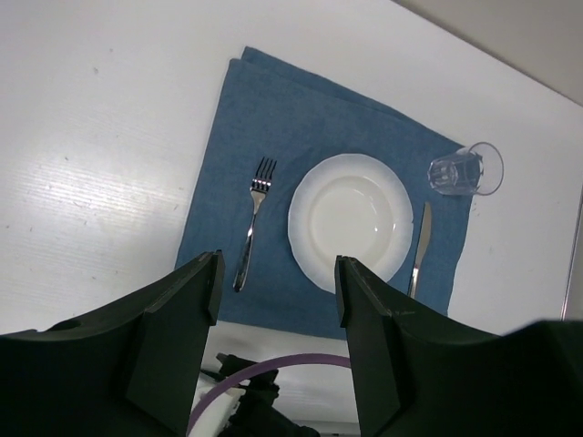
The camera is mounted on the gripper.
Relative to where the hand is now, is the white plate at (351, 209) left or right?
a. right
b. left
a

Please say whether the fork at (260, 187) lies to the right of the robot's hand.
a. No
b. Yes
a

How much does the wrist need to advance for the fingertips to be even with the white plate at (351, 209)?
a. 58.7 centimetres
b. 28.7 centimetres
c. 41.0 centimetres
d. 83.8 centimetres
b

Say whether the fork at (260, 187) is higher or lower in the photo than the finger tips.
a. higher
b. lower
a

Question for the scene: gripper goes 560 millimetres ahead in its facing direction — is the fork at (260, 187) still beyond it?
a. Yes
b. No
b

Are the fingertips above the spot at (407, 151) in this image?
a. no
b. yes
a

